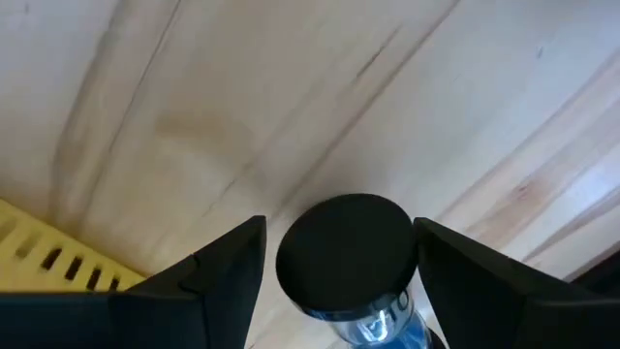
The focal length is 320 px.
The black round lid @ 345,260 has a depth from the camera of 10 cm.
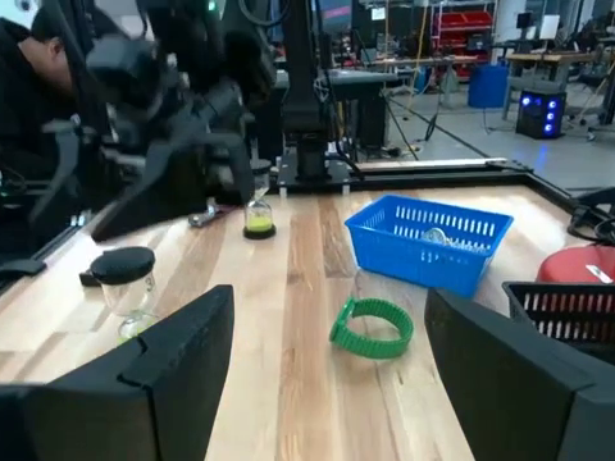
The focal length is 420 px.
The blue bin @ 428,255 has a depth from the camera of 42 cm.
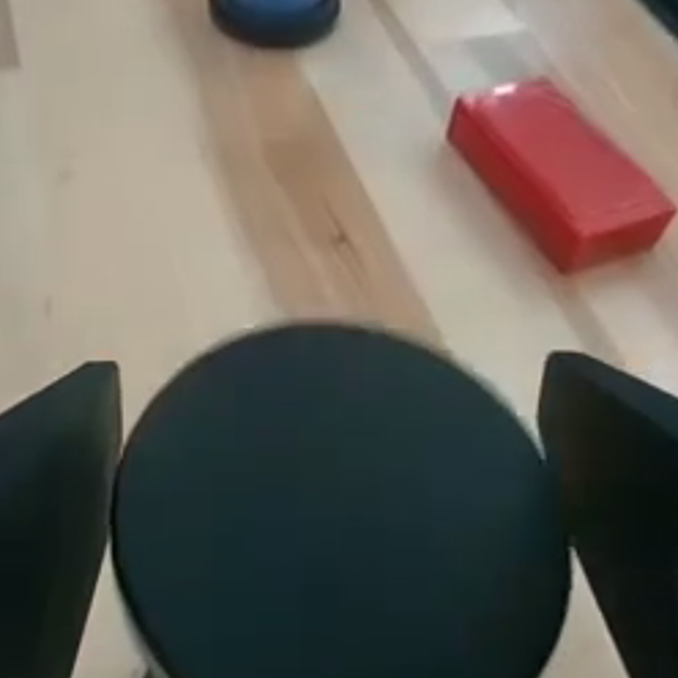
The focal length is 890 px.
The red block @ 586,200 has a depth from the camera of 24 cm.
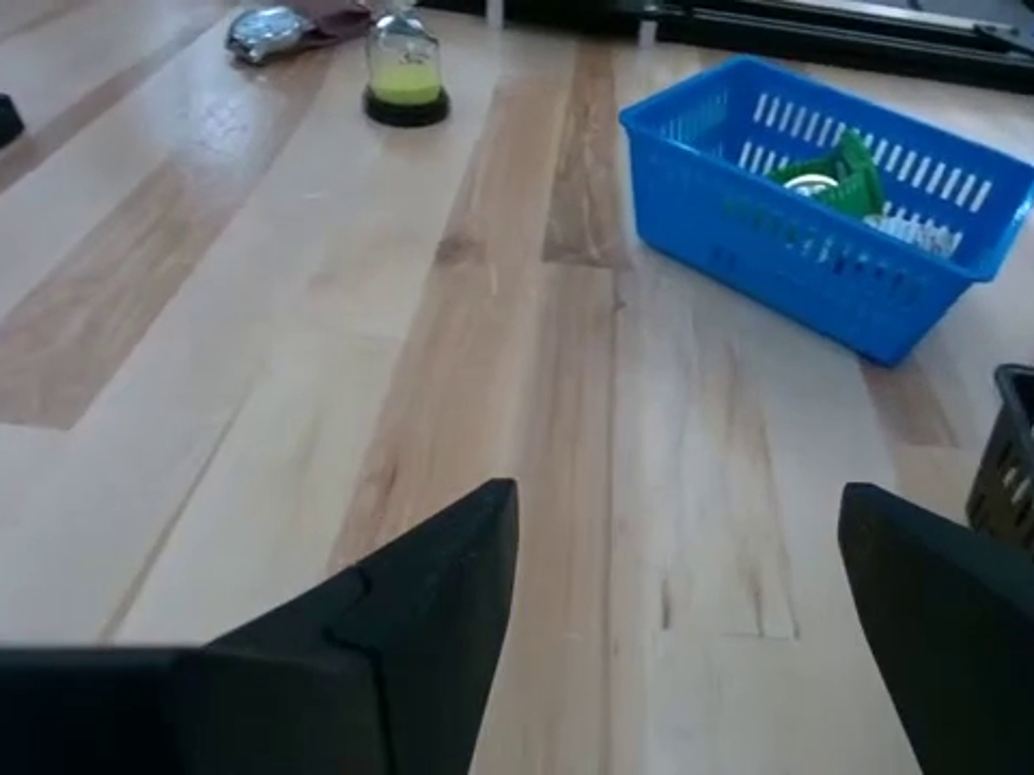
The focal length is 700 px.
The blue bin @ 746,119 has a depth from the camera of 35 cm.
